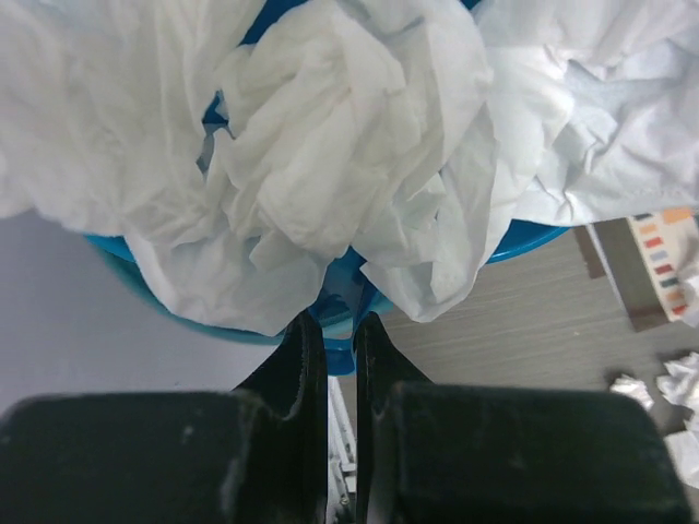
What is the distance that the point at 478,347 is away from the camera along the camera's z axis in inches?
18.44

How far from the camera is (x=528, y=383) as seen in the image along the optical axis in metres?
0.460

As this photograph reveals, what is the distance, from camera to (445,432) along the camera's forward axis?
0.104 feet

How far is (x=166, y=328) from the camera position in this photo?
35.6 centimetres

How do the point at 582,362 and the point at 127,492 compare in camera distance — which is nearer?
the point at 127,492

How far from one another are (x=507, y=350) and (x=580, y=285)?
0.330 ft

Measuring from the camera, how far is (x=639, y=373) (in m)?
0.429

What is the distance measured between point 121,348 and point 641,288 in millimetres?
467

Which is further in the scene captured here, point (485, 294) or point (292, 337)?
point (485, 294)

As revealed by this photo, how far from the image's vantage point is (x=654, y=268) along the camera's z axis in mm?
412

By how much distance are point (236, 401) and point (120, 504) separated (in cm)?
1.1

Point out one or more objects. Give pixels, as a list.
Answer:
- blue dustpan (341, 286)

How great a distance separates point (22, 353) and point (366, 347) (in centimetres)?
24.3

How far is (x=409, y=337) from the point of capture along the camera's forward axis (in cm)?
48.7

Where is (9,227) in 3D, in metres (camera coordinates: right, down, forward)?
(-0.203, -0.022, 0.252)

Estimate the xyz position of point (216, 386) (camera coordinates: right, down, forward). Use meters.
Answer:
(-0.126, 0.115, 0.401)

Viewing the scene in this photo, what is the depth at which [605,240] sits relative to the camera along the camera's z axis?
420 mm

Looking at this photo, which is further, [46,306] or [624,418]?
[46,306]
